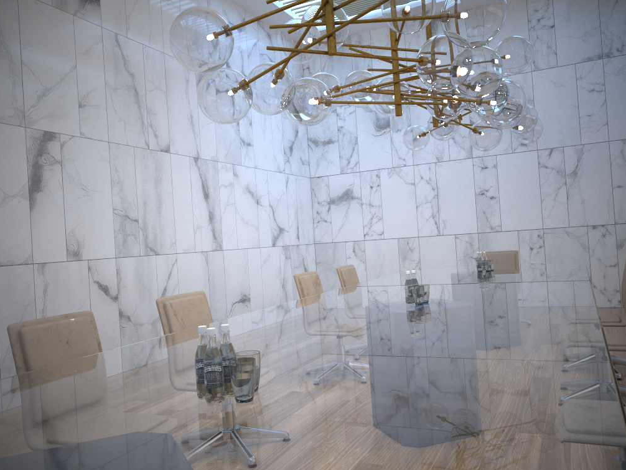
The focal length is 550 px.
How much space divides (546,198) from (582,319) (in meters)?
6.64

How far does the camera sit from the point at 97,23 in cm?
590

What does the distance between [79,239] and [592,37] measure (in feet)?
25.6

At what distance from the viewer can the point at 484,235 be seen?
9.10 m

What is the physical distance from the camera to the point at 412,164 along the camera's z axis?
9604mm

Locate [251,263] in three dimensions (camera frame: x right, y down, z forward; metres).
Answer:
(-0.94, 0.43, 8.37)

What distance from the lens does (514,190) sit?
8889 mm

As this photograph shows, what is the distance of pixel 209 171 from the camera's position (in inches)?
298

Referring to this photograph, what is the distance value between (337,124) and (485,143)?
569 cm

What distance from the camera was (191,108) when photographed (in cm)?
730

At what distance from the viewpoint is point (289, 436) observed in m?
1.27

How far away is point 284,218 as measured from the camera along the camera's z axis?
9428mm

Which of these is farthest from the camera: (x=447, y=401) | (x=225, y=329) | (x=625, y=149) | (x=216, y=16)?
(x=625, y=149)

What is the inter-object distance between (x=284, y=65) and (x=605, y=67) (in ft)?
23.8

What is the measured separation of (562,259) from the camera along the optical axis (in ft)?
28.2

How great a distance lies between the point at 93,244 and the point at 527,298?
423 cm

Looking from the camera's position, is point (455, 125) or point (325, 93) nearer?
point (325, 93)

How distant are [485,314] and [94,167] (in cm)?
440

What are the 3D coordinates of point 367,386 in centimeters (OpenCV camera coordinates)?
(16, 45, 165)

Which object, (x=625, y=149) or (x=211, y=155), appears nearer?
(x=211, y=155)

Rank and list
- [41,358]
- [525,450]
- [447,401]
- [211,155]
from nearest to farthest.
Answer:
[525,450]
[447,401]
[41,358]
[211,155]

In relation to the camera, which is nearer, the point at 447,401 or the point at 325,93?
the point at 447,401

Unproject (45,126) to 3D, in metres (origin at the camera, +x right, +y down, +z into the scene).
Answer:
(-2.54, -1.03, 5.23)
